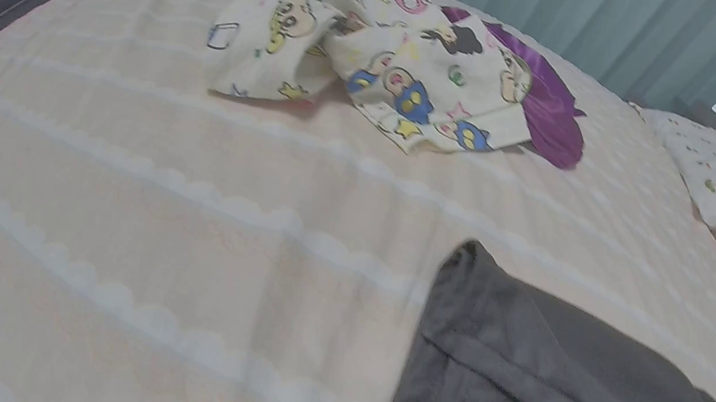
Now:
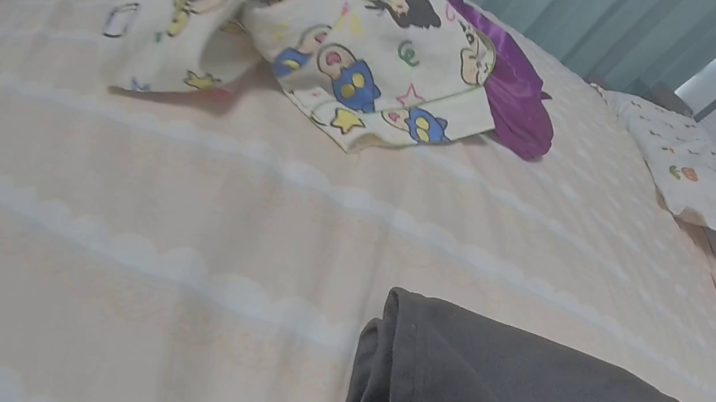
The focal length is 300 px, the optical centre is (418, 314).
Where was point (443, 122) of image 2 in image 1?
[486, 133]
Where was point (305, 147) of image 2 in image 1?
[375, 148]
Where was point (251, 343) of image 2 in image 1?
[334, 281]
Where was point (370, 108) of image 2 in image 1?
[425, 121]
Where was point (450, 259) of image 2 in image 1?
[491, 239]
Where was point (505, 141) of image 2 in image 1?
[540, 150]
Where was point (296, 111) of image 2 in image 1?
[366, 120]
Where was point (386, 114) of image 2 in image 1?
[438, 126]
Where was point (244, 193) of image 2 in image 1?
[329, 177]
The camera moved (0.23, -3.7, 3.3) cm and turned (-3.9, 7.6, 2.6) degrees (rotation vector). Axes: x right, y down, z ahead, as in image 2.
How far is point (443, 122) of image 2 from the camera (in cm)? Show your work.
Match in image 1: (486, 133)
Lens distortion: too large to triangulate
Estimated depth ≈ 21.8 cm
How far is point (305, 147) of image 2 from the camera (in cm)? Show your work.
Match in image 1: (375, 148)
Lens distortion: too large to triangulate
Estimated depth ≈ 16.1 cm
